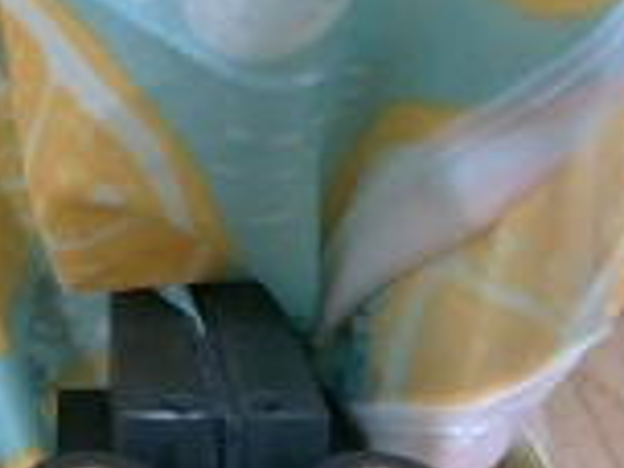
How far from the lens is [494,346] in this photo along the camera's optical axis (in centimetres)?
9.3

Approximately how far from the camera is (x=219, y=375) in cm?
8.5

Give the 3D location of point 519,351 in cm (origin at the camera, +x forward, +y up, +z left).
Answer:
(9.6, -1.2, -2.0)

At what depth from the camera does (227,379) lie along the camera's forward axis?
0.275 ft

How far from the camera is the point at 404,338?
8.6 centimetres

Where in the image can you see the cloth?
(125,39)

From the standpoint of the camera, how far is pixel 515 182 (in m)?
0.080

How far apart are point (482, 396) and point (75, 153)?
0.043m

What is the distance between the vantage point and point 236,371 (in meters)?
0.084

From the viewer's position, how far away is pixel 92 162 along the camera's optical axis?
0.078 meters

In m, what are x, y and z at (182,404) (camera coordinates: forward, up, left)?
(0.080, -0.015, 0.012)

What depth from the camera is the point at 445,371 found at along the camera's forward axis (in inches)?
3.38
